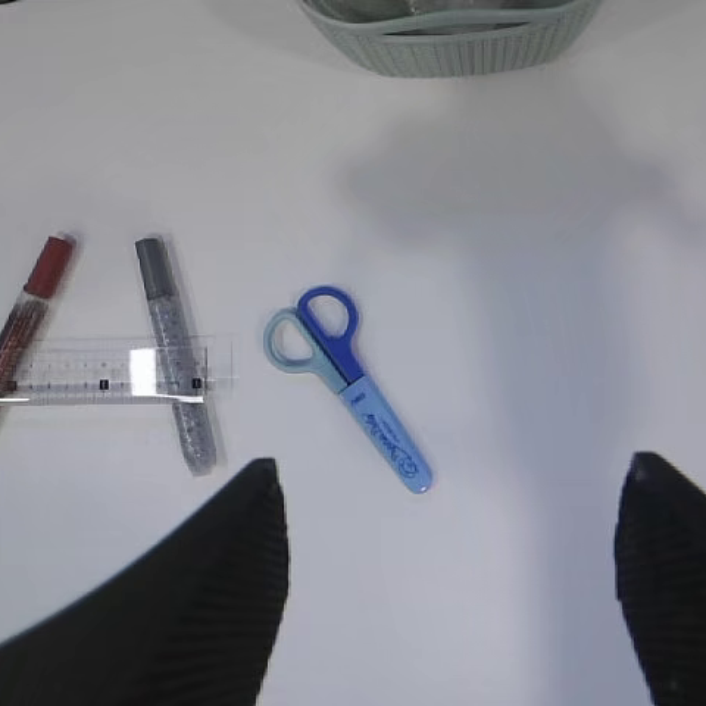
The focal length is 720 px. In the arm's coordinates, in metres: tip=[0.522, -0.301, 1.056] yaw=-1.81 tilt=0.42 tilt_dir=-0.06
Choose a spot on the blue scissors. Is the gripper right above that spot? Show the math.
Blue scissors: at (347, 386)
Where the gripper would land: (478, 364)
Error right in the image ≈ -0.070 m
Error up in the image ≈ -0.010 m
Image right, in the arm's axes = (cos(yaw), sin(yaw)) = (cos(-1.81), sin(-1.81)) = (-0.237, -0.972)
Image up, in the arm's axes = (-sin(yaw), cos(yaw)) = (0.972, -0.237)
Move = error right × image right + error up × image up = -0.070 × (-0.237, -0.972) + (-0.010) × (0.972, -0.237) = (0.007, 0.070) m
Target = tip + move = (0.522, -0.301) + (0.007, 0.070) = (0.529, -0.231) m
Length of the move = √(0.007² + 0.070²) = 0.070 m
Lined up (within 0.02 m)? 0.070 ≥ 0.02, so no
